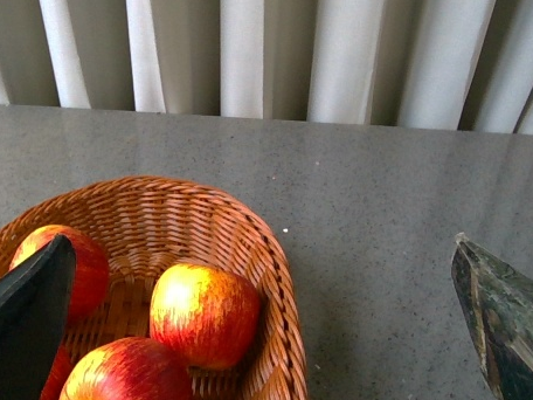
The camera's distance to the apple @ (206, 308) comes out to 291 mm.
The gripper's remaining advance to be level with the wicker basket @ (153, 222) is 264 mm.
The lateral offset of the apple @ (206, 308) from the gripper fingertips is 15 mm left.
To line the gripper up with the wicker basket, it needs to move 66 mm left.
